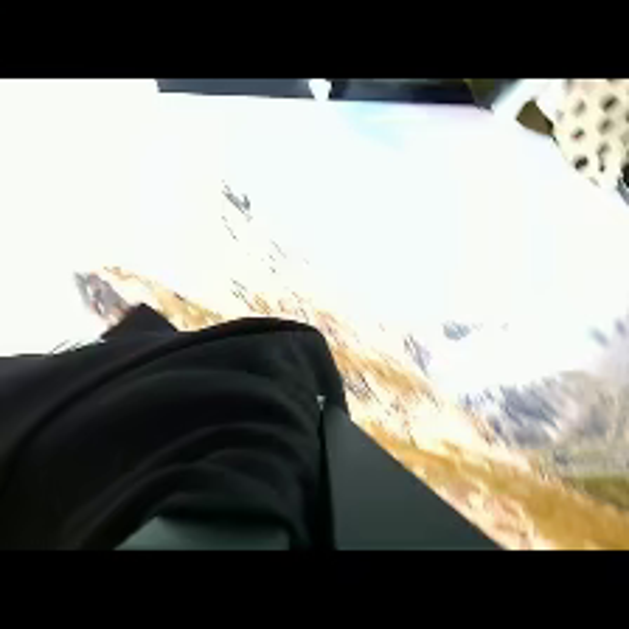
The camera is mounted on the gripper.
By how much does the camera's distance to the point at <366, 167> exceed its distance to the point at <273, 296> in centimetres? Just about 16.0 centimeters.
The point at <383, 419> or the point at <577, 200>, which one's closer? Going with the point at <383, 419>.
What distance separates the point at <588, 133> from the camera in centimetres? Looks like 105.0 centimeters.
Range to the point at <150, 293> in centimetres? The depth is 64.7 centimeters.
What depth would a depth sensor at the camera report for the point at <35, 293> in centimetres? 59.9 centimeters, roughly.
